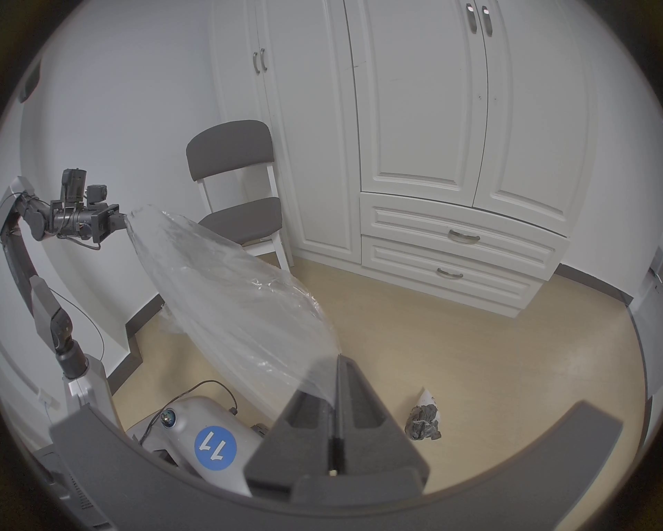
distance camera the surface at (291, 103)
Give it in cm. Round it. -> 54
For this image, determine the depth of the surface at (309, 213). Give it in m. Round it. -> 0.85
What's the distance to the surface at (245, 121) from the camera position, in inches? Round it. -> 23
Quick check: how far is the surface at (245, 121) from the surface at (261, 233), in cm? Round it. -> 53
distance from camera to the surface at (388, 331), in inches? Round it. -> 26
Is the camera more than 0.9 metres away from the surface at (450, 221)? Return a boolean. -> False
